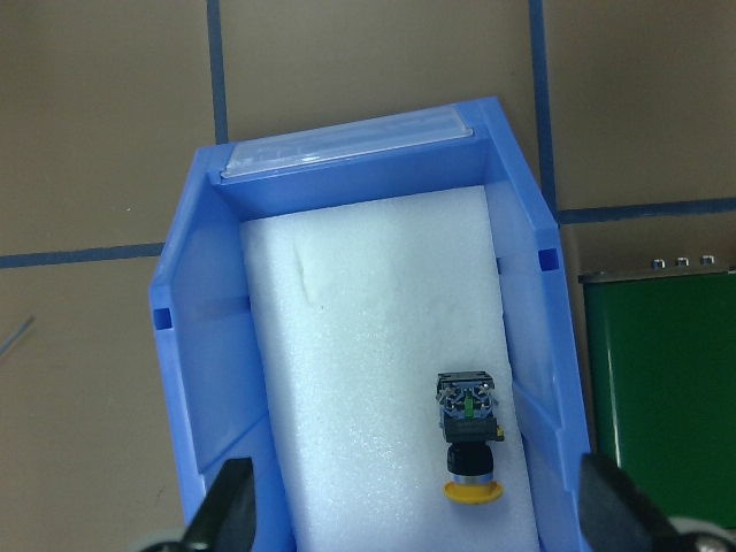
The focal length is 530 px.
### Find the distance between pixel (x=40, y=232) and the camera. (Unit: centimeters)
41.7

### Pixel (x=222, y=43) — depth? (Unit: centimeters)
40.6

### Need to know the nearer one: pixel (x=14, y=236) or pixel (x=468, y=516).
pixel (x=468, y=516)

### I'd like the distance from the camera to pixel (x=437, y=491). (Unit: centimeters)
36.3

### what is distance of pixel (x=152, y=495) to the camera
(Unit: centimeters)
41.1

